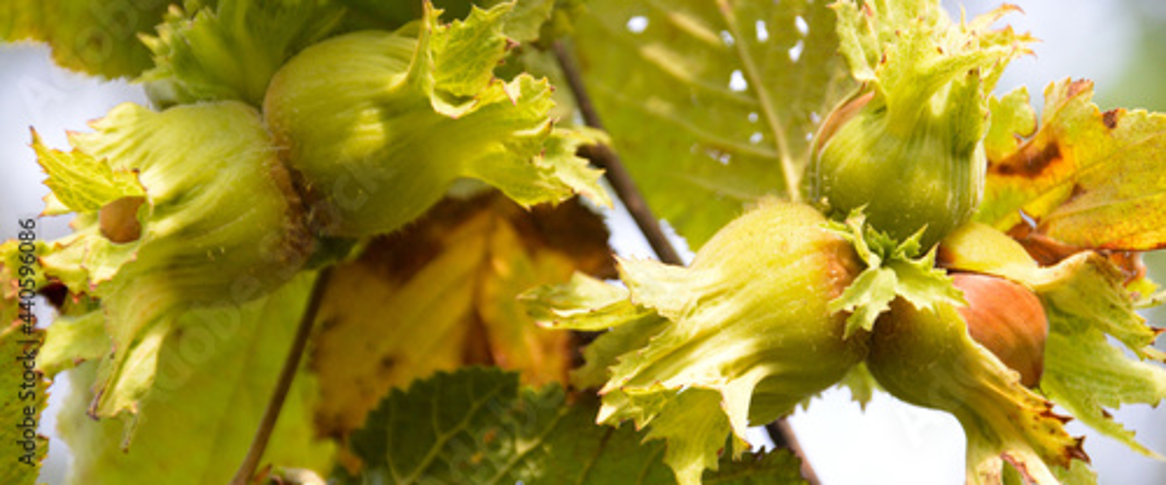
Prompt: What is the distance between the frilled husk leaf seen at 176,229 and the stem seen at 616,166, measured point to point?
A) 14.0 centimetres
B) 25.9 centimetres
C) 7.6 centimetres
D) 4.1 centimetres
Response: C

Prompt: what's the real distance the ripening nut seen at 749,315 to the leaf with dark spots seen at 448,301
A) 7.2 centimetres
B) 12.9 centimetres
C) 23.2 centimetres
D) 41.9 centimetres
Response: A

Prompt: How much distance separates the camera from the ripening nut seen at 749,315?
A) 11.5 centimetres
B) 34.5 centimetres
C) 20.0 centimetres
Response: C

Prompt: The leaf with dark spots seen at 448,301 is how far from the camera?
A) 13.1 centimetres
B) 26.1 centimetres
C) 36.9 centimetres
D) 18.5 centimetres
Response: B

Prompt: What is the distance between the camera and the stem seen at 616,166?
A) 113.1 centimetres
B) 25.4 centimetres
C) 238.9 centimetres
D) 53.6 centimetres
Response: B

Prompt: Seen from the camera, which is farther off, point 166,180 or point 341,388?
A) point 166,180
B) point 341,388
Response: B

